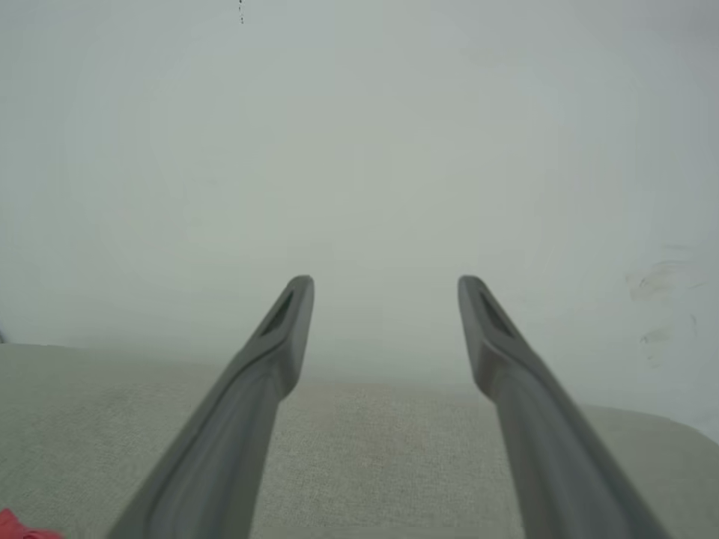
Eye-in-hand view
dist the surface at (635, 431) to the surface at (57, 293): 108.7 cm.
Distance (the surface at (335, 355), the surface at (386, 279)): 18.3 cm.
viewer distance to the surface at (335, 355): 70.0 cm.
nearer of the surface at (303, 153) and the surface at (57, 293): The surface at (303, 153).
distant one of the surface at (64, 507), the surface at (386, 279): The surface at (386, 279).
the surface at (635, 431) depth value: 39.4 cm.
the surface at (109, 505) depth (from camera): 31.0 cm.
